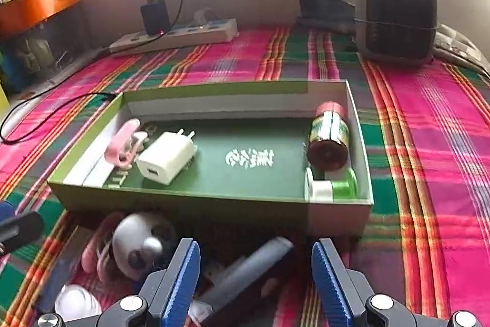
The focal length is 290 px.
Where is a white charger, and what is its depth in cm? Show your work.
Position in the image: (168, 154)
Edges: (146, 178), (184, 134)
Apparent span = √((184 - 146)² + (178 - 134)²) = 58 px
Real span ≈ 4.8 cm
Distance = focal length × real span / apparent span = 290 × 4.8 / 58 = 24.0 cm
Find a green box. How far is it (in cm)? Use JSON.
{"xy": [261, 115], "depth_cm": 28.4}
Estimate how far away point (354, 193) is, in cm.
16.5
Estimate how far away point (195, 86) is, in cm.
28.3
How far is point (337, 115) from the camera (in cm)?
22.4
